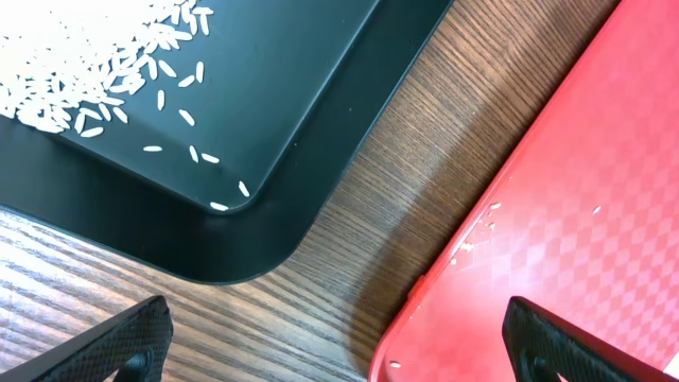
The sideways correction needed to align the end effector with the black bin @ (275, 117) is 2.6 cm left.
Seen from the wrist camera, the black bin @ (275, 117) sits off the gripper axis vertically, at 3.8 cm up.
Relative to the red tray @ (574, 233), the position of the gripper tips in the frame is lower.
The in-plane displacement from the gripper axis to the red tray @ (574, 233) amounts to 14.2 cm right and 4.2 cm down.
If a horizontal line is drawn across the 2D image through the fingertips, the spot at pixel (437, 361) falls below it.
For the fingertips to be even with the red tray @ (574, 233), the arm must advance 10.4 cm.
